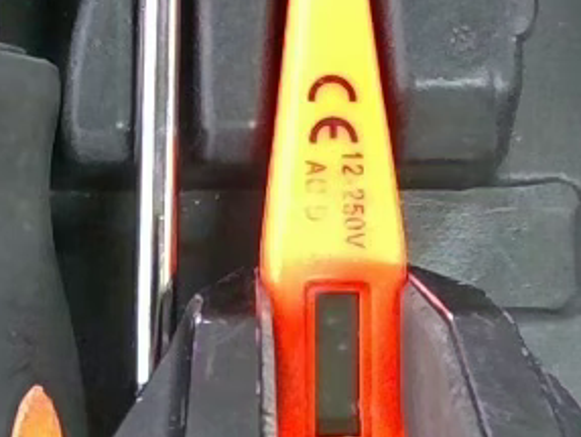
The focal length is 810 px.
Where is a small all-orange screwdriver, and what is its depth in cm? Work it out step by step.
Location: (317, 171)
Edge pixels: (260, 242), (402, 241)
Span in the image = sqrt((402 - 260)**2 + (242 - 241)**2) = 142 px
Physical span ~ 1.6 cm
Distance from the camera = focal length * physical span / span in the image = 810 * 1.6 / 142 = 9.1 cm
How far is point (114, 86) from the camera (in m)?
0.094
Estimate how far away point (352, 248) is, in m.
0.090
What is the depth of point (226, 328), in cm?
8.0
